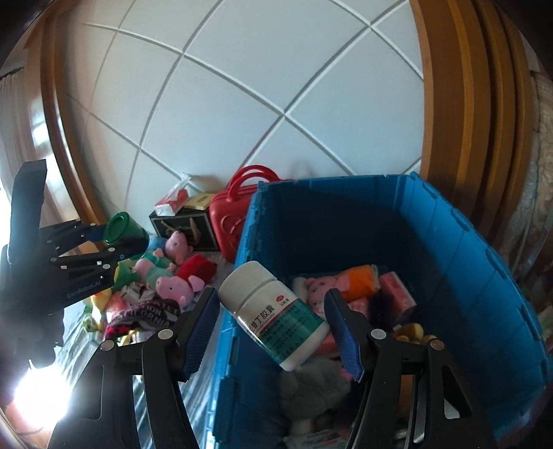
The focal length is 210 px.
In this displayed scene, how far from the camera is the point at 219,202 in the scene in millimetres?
607

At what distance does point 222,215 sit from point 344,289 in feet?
1.264

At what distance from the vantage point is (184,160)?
72.6 centimetres

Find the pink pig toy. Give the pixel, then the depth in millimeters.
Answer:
(176,288), 553 millimeters

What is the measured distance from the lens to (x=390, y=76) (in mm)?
439

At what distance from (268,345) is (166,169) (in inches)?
33.63

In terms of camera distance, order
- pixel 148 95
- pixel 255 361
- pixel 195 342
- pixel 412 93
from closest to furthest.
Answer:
pixel 195 342 → pixel 255 361 → pixel 412 93 → pixel 148 95

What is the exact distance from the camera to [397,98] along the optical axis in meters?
0.476

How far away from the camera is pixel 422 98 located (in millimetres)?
446

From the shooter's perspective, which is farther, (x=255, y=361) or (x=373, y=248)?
(x=373, y=248)

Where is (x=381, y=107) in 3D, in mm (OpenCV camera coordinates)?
(333, -394, 509)

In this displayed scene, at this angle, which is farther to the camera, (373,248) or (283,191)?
(373,248)

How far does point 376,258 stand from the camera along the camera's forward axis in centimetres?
60.7

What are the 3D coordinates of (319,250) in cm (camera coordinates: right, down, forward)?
(13.0, 4.2, 59.6)

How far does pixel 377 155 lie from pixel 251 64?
1.630 feet

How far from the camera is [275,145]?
2.145ft

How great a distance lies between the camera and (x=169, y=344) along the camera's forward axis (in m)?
0.066

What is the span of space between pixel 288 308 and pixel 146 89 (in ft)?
2.896

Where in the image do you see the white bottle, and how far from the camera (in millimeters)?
(272,311), 97 millimeters
